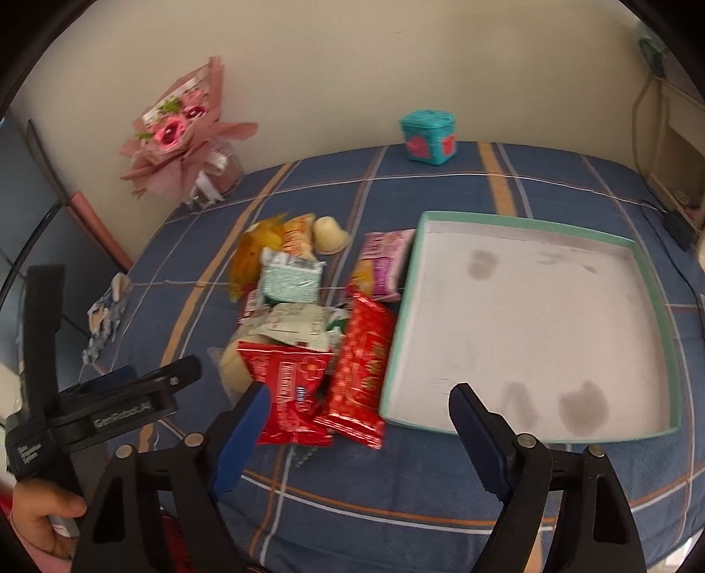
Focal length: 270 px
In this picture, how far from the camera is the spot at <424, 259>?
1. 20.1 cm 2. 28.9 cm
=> 2
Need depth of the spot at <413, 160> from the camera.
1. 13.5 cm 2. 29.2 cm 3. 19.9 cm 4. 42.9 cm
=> 4
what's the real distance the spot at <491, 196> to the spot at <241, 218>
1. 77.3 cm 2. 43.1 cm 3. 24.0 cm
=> 2
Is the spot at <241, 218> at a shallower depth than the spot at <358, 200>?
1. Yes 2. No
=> 2
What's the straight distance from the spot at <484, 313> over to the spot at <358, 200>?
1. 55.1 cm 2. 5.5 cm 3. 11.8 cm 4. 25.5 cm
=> 4
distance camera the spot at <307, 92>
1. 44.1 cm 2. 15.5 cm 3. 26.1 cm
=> 1
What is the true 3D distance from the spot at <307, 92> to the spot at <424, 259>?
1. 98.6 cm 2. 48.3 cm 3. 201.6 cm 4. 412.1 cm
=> 2
